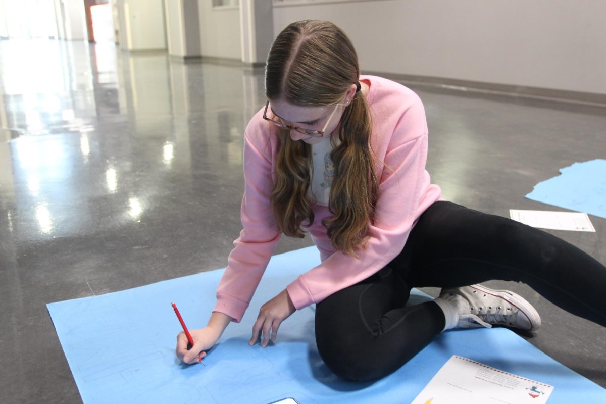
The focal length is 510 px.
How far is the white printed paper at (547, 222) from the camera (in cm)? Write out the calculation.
Opposite edges: (509, 217), (591, 222)
Physical span ≈ 27.9 cm
Span in pixels = √((591 - 509)² + (222 - 217)²) = 82 px
Depth = focal length · physical span / span in pixels = 510 · 27.9 / 82 = 173.5 cm
